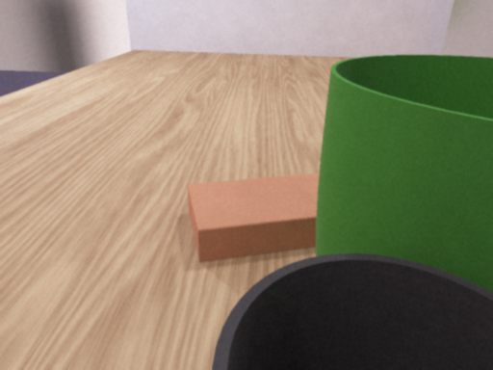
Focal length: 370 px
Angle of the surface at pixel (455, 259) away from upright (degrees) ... 2
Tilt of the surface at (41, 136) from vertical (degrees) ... 90
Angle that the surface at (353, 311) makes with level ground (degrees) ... 89
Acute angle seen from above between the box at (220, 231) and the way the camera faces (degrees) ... 75
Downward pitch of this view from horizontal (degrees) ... 27
